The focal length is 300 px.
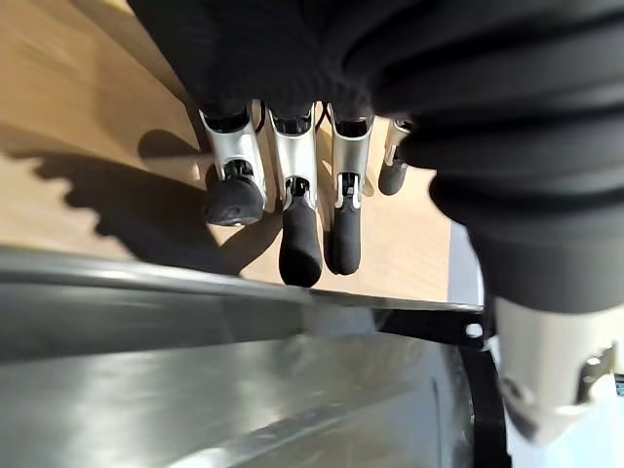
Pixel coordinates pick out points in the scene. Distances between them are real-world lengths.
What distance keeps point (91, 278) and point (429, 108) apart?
0.300 ft

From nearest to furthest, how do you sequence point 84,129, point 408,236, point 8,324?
point 8,324
point 84,129
point 408,236

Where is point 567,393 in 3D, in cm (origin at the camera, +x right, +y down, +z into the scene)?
(5.4, 3.1, 6.7)

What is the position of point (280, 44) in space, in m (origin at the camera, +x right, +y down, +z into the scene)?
(-0.008, -0.041, 0.060)

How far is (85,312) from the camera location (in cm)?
8.2

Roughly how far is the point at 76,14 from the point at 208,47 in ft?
0.233

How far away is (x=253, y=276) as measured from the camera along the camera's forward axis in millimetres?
135

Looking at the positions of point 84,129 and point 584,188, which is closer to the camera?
point 584,188

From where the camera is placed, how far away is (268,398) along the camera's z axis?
0.115 m

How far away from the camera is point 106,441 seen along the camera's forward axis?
83 mm

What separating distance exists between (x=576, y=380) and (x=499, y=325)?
1.8cm

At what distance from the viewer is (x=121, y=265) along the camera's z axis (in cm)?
8.8

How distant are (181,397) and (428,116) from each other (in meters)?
0.102

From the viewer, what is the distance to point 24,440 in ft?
0.237

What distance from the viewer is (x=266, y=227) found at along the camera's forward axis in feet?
0.462

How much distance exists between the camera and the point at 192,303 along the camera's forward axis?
3.86 inches

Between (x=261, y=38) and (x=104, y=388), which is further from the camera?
(x=104, y=388)

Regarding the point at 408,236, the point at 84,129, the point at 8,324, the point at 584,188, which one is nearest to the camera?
the point at 584,188

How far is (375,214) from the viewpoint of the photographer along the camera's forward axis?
0.592ft

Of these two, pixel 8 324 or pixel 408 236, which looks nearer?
pixel 8 324

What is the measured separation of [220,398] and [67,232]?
7.2cm

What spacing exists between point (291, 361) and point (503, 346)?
7.8 centimetres

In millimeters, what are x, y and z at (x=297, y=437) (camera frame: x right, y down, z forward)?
(-8, 75, 123)
